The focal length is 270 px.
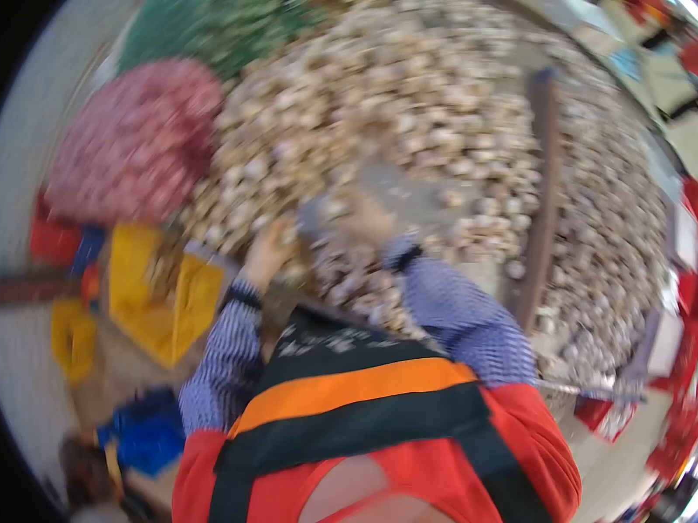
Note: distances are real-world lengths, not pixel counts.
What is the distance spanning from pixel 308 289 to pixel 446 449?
0.480 m

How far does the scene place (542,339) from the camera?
575mm

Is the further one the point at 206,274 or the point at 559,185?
the point at 206,274

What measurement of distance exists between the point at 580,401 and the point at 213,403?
2472mm

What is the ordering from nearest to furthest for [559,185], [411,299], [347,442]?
1. [347,442]
2. [411,299]
3. [559,185]

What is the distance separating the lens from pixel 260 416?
0.219 m

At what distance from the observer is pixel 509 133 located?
1.710 ft

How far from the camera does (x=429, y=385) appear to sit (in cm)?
22.6

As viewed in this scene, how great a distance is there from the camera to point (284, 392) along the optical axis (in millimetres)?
236

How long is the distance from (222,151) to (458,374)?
1.903ft

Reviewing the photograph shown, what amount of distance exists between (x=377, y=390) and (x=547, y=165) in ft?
2.207

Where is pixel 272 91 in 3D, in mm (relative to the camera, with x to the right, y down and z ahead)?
(-166, -341, 452)

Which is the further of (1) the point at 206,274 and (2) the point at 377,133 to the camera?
(1) the point at 206,274

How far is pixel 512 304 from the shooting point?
0.588 metres

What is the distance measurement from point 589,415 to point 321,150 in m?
2.512

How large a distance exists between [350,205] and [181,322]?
0.798m

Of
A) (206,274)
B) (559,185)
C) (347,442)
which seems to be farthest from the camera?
(206,274)

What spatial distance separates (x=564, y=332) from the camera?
0.582 meters

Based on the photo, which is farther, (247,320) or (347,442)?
(247,320)

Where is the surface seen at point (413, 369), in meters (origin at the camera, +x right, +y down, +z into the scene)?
(0.063, 0.110, 0.251)

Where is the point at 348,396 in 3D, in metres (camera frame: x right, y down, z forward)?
(-0.003, 0.124, 0.225)

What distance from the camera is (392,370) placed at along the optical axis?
0.827 feet

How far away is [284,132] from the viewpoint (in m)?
0.496
